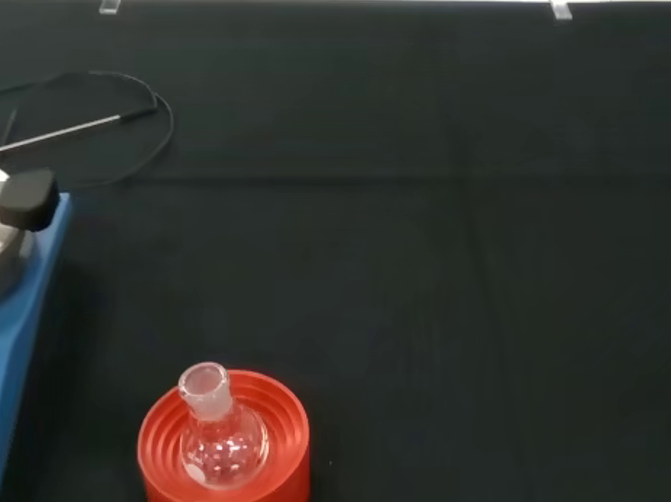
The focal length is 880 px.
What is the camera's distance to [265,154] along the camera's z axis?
777 mm

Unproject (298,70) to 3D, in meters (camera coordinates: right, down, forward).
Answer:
(-0.037, -0.180, 0.884)

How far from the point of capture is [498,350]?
613 mm

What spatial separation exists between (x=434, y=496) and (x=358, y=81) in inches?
18.45

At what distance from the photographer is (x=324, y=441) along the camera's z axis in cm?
55.3

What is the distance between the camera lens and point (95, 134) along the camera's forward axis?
0.79 metres

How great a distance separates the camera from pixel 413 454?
1.795ft

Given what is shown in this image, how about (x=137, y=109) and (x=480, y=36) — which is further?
(x=480, y=36)

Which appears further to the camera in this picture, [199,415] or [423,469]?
[423,469]

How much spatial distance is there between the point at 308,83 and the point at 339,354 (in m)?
0.35

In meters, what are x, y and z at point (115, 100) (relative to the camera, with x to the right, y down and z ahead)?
(-0.202, -0.139, 0.832)

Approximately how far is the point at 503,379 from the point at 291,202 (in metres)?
0.24

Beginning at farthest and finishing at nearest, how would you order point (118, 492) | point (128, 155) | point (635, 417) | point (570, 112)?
1. point (570, 112)
2. point (128, 155)
3. point (635, 417)
4. point (118, 492)

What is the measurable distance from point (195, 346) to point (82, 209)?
17.7 centimetres

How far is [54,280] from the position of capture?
0.63 m

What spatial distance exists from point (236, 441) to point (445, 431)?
0.14 metres

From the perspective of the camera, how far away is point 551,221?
0.72 m

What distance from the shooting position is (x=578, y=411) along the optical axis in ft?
1.89

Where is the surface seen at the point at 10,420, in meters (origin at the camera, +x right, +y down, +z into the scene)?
(-0.187, 0.098, 0.523)

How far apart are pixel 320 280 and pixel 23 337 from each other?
0.696 feet

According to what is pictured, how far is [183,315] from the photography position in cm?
63.0

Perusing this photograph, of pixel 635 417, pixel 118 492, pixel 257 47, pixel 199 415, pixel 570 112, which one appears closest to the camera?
pixel 199 415

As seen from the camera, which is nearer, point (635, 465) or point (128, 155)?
point (635, 465)
